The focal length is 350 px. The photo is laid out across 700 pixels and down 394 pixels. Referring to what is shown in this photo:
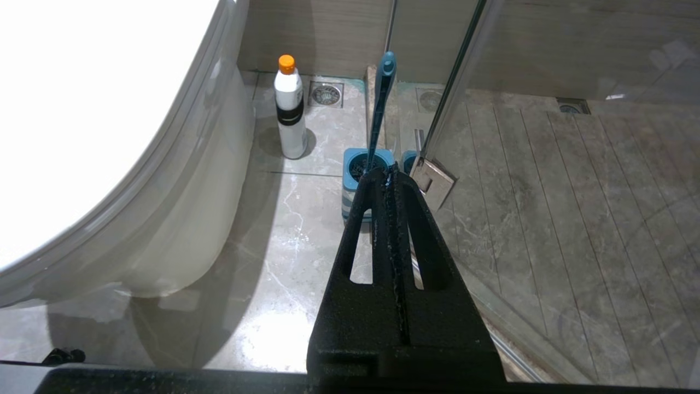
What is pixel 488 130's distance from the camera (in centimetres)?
41.1

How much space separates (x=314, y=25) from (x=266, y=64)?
0.195 m

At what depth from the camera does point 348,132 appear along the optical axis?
975 mm

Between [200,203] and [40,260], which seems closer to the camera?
[40,260]

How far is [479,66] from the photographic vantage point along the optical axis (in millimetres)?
367

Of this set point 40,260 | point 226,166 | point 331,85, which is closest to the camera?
point 40,260

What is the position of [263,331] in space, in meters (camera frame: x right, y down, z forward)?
(-0.174, 0.260, 0.693)

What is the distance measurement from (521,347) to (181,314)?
66.5 cm

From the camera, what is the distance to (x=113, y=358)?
64.4cm

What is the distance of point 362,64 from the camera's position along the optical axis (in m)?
1.032

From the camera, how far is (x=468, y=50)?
14.10 inches

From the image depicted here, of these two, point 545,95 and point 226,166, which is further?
point 226,166

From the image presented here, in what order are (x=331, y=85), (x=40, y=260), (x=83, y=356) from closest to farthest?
(x=40, y=260), (x=83, y=356), (x=331, y=85)

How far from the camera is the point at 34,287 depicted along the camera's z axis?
1.128 feet

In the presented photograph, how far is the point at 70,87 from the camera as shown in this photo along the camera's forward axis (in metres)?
0.381

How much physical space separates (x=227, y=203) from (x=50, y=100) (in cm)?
44.2

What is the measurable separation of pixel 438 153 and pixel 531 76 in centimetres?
16.8

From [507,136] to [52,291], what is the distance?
52.5 cm

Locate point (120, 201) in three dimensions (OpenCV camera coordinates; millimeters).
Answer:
(-234, 2, 355)

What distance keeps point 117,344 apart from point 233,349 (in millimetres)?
221

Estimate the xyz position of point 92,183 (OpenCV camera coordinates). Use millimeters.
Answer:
(-251, -16, 338)

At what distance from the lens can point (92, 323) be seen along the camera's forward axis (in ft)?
2.245

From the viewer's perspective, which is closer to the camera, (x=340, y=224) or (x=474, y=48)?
(x=474, y=48)
